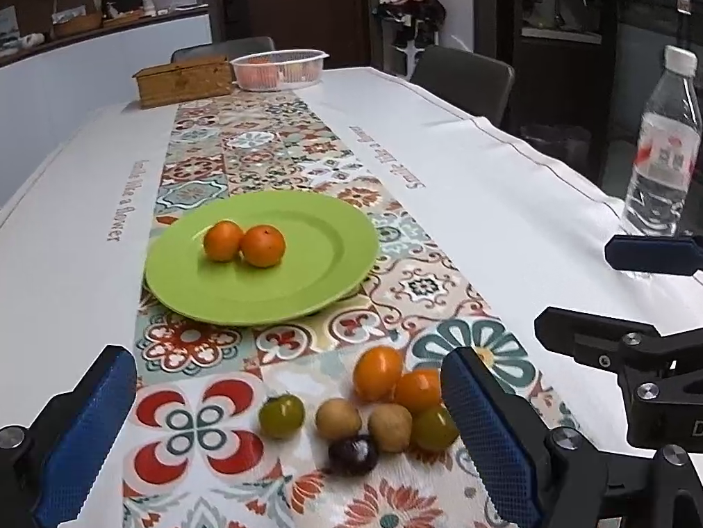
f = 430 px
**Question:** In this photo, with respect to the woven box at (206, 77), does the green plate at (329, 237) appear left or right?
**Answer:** Right.

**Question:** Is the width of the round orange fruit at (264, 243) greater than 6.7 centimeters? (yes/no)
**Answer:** No.

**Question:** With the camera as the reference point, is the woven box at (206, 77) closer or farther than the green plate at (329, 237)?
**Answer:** Farther.

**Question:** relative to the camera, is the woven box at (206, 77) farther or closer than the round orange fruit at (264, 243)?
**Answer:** Farther.

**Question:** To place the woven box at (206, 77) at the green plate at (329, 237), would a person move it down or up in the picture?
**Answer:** Down.

